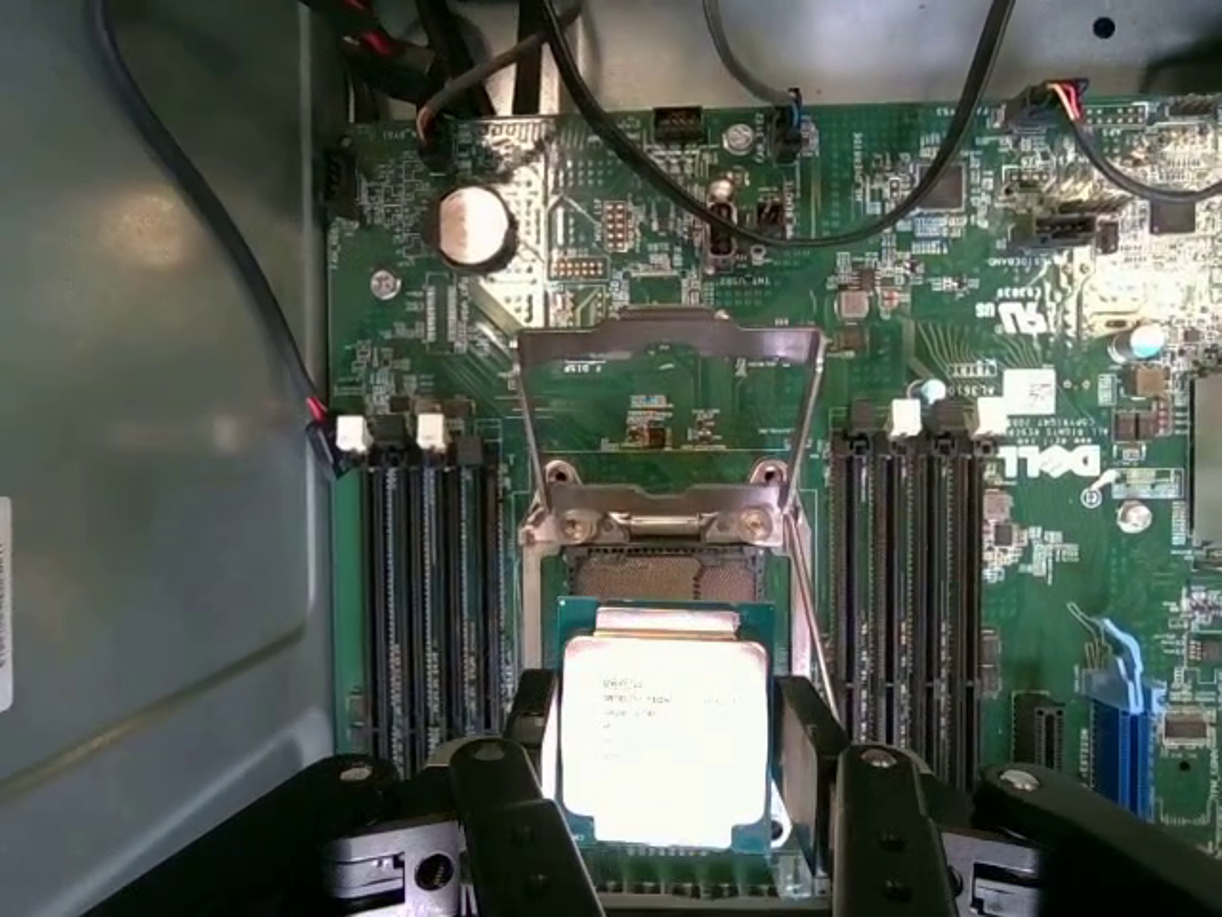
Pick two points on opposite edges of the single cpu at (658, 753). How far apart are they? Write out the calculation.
Physical size ≈ 4.5 cm
Endpoints: (655, 846), (663, 603)
Size in the image = √((663 − 655)² + (846 − 603)²) = 243 px
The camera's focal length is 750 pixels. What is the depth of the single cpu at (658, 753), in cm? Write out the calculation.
Distance = focal length × physical size ÷ size in the image = 750 × 4.5 ÷ 243 = 13.9 cm
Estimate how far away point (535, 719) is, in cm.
12.4
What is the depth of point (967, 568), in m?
0.192
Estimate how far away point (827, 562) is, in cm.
19.6
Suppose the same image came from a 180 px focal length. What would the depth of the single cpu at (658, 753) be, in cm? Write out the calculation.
Distance = focal length × physical size ÷ size in the image = 180 × 4.5 ÷ 243 = 3.3 cm
